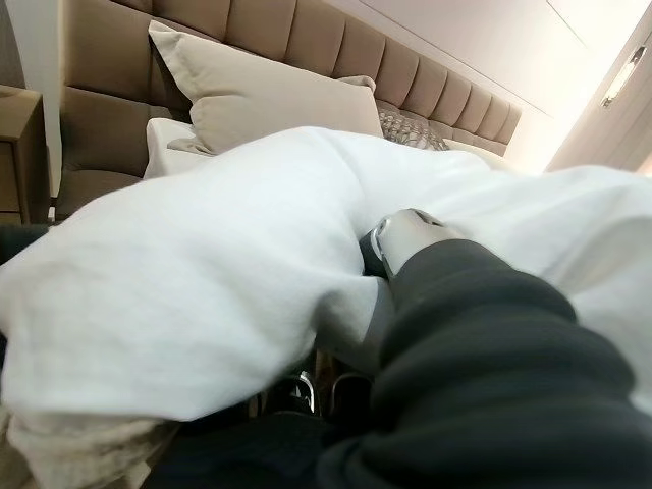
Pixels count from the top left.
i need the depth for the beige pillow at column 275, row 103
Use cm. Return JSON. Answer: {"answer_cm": 75.1}
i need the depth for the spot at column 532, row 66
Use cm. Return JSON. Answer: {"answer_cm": 156.1}
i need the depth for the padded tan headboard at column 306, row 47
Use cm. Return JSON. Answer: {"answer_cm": 95.3}
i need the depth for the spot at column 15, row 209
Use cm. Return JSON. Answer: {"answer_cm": 58.5}
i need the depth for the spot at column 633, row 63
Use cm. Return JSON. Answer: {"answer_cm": 176.7}
